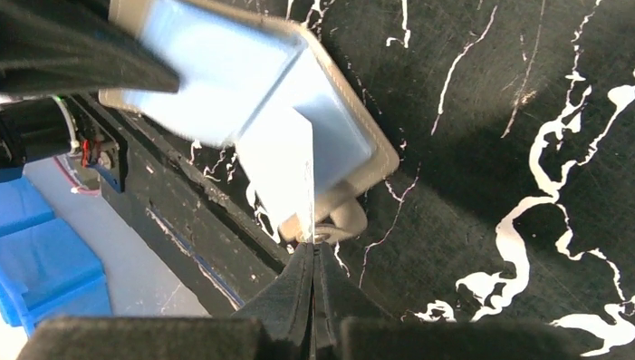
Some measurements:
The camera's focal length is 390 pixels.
Which is more close to camera, the spot at pixel 137,173 or the spot at pixel 366,137?
the spot at pixel 366,137
how far the spot at pixel 137,173 from the spot at pixel 138,236
A rough figure will do. Spell it out.
nine centimetres
Depth to the spot at pixel 296,281, please. A rough figure will do. Spell it out.
ten centimetres
